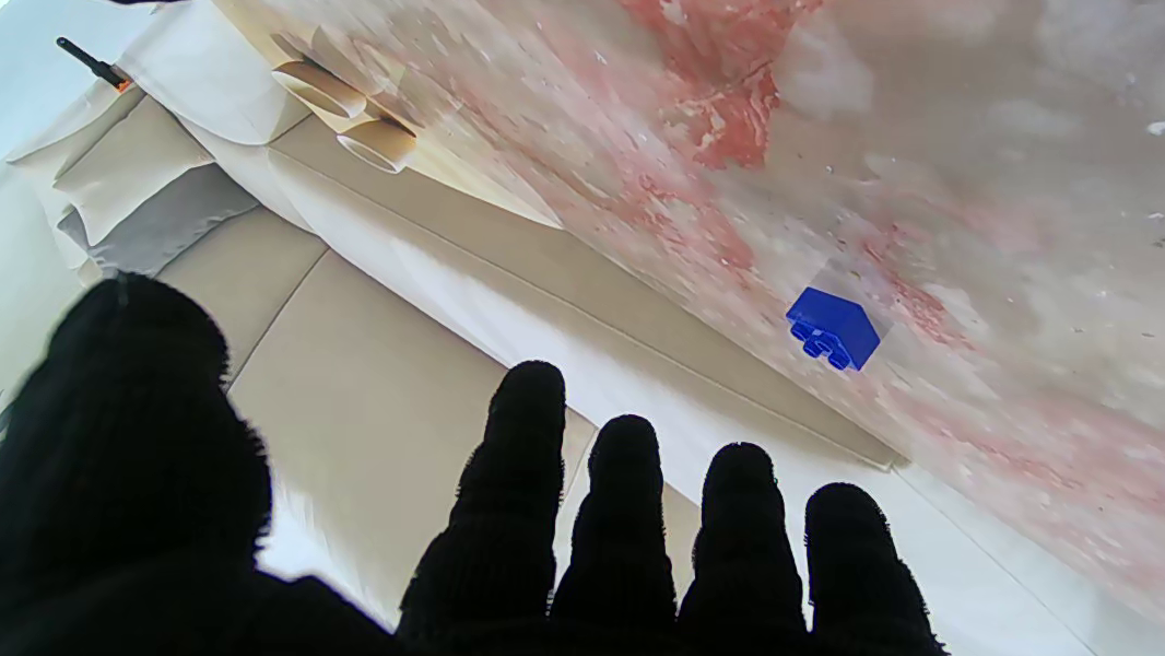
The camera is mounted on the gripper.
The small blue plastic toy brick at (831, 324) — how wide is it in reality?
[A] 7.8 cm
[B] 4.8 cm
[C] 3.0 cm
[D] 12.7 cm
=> [C] 3.0 cm
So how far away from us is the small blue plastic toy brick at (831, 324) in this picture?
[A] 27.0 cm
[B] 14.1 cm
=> [A] 27.0 cm
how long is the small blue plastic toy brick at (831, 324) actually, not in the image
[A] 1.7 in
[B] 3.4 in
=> [A] 1.7 in
